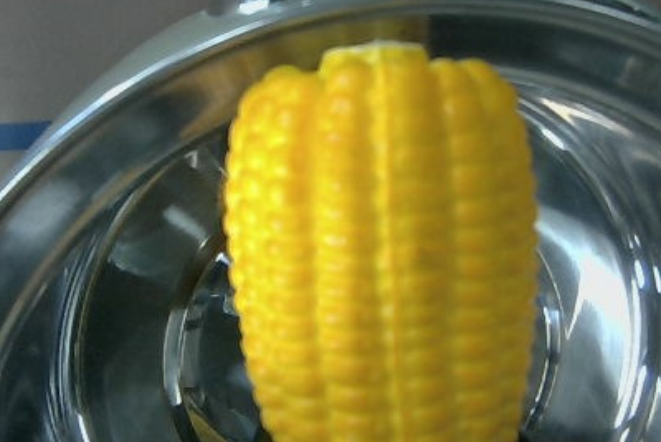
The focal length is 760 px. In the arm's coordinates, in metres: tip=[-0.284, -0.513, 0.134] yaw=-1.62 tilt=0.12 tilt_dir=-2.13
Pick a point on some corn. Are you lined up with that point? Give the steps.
Corn: at (382, 239)
Where the gripper would land: (313, 236)
Gap right in the picture ≈ -0.007 m (measured parallel to the ground, though from here the point appears right of the landing spot)
Gap up in the picture ≈ 0.051 m
Picture right, in the arm's axes = (cos(yaw), sin(yaw)) = (cos(-1.62), sin(-1.62)) = (-0.049, -0.999)
Picture up, in the arm's axes = (-sin(yaw), cos(yaw)) = (0.999, -0.049)
Move = gap right * picture right + gap up * picture up = -0.007 * (-0.049, -0.999) + 0.051 * (0.999, -0.049) = (0.051, 0.004) m
Goal = tip + move = (-0.284, -0.513) + (0.051, 0.004) = (-0.233, -0.509) m
Length of the move = sqrt(0.051^2 + 0.004^2) = 0.051 m
Lined up (within 0.02 m)? 0.051 >= 0.02, so no
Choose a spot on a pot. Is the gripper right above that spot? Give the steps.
Pot: at (66, 355)
Where the gripper would land: (313, 236)
Gap right in the picture ≈ -0.078 m
Gap up in the picture ≈ -0.012 m
Picture right, in the arm's axes = (cos(yaw), sin(yaw)) = (cos(-1.62), sin(-1.62)) = (-0.049, -0.999)
Picture up, in the arm's axes = (-sin(yaw), cos(yaw)) = (0.999, -0.049)
Move = gap right * picture right + gap up * picture up = -0.078 * (-0.049, -0.999) + (-0.012) * (0.999, -0.049) = (-0.008, 0.079) m
Goal = tip + move = (-0.284, -0.513) + (-0.008, 0.079) = (-0.292, -0.434) m
Length of the move = sqrt((-0.008)^2 + 0.079^2) = 0.079 m
Lined up (within 0.02 m)? 0.079 >= 0.02, so no
